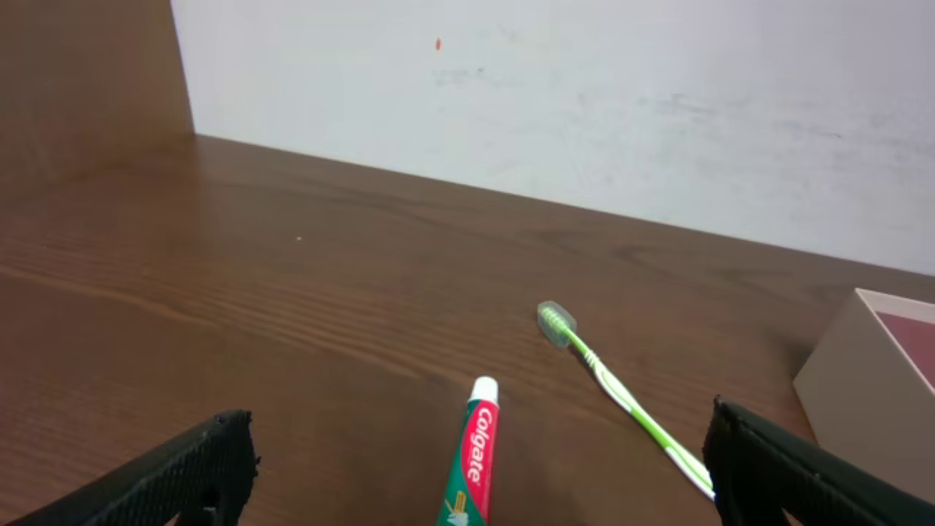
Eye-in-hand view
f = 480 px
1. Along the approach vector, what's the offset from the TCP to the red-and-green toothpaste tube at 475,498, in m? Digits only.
0.091
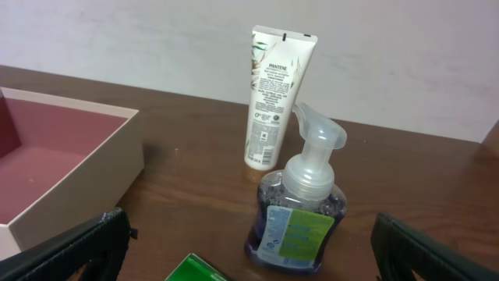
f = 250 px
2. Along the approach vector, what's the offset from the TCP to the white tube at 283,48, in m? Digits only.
0.239
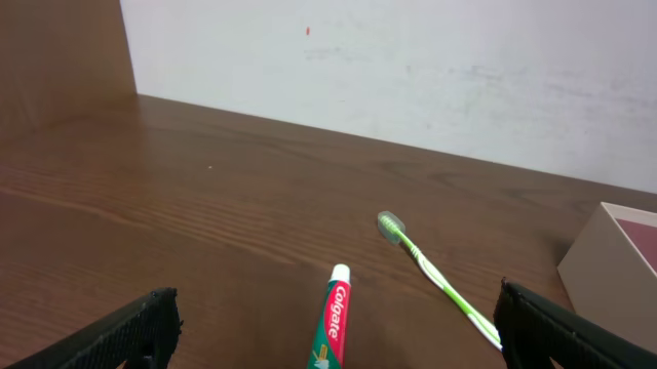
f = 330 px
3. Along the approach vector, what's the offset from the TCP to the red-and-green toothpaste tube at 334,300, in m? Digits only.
0.133
